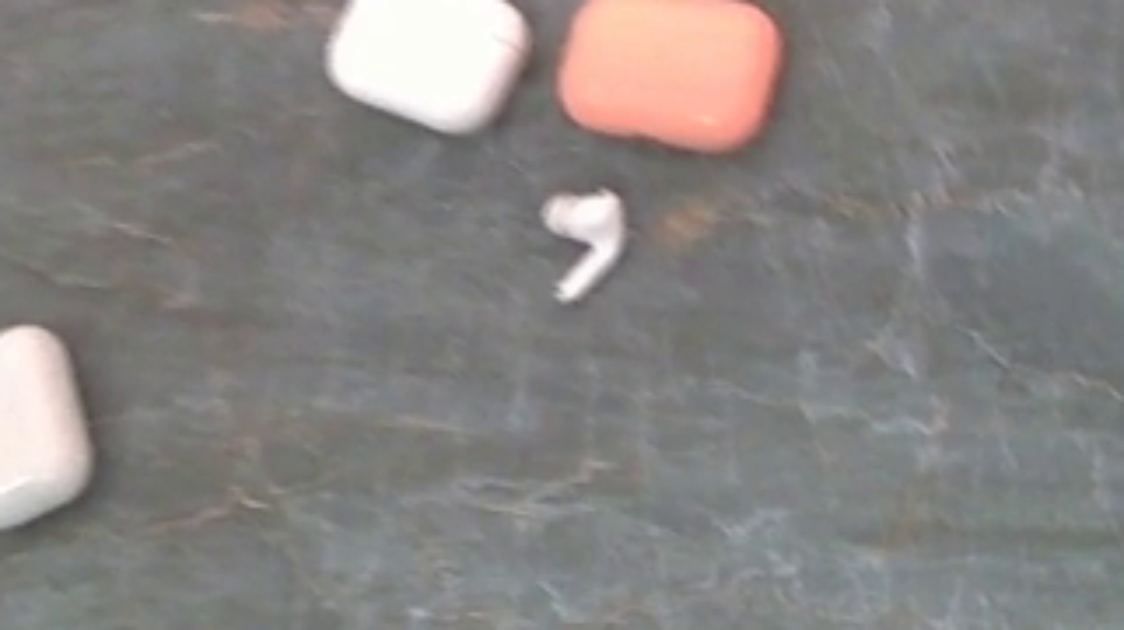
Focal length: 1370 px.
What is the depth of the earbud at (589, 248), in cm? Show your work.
True size: about 2.7 cm
Edges: (579, 193), (596, 286)
Apparent size = sqrt((596 - 579)^2 + (286 - 193)^2) = 95 px
Distance = focal length * true size / apparent size = 1370 * 2.7 / 95 = 38.9 cm
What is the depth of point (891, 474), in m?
0.343
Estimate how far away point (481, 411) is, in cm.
38.6
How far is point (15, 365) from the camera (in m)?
0.424
